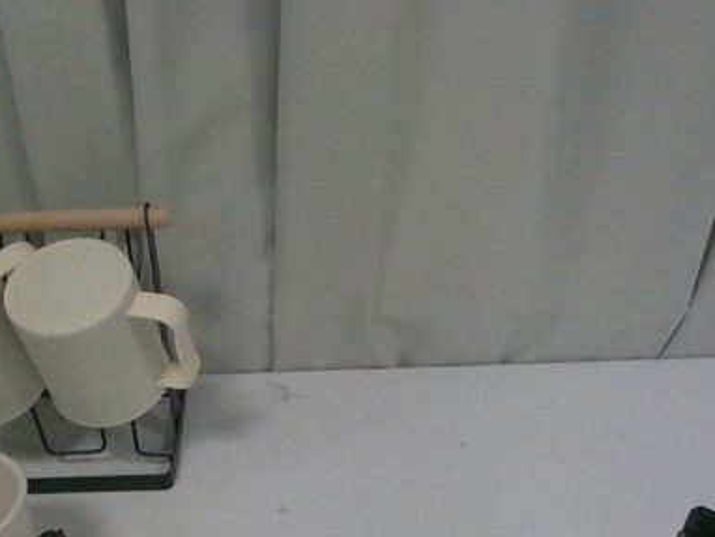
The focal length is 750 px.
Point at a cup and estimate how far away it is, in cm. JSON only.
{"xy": [79, 311], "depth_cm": 41.1}
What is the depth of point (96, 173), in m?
0.513
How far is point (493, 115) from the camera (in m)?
0.504
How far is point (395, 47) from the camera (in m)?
0.472
